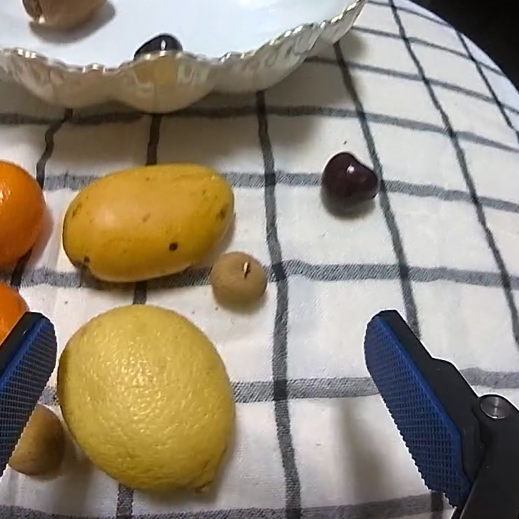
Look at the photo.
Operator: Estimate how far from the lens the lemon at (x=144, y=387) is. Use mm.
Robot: The camera is 111 millimetres from the lemon at (x=144, y=387).
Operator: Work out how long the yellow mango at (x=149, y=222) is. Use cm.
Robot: Around 7.2 centimetres, longest side.
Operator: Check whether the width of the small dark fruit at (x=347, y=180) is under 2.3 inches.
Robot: yes
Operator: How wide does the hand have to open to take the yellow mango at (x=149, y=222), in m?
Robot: The yellow mango at (x=149, y=222): about 0.046 metres.
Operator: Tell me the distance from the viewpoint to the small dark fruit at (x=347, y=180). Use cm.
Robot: Roughly 20.2 centimetres from the viewpoint.
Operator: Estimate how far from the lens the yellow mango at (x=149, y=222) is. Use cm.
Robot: The yellow mango at (x=149, y=222) sits about 16.8 centimetres away.
